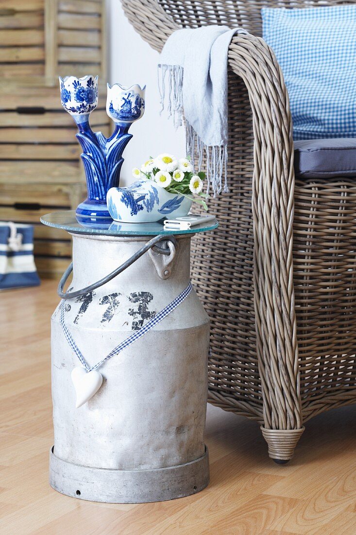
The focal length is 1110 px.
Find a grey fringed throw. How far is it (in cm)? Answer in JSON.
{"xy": [200, 93], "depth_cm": 206.8}
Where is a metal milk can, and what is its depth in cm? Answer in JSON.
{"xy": [135, 379], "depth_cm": 188.4}
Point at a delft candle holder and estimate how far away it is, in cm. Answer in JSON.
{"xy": [95, 142], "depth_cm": 200.8}
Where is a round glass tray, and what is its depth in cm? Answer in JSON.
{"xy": [116, 225], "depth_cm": 192.3}
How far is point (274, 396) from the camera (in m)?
2.060
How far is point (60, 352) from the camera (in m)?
1.936
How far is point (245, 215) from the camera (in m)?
2.138
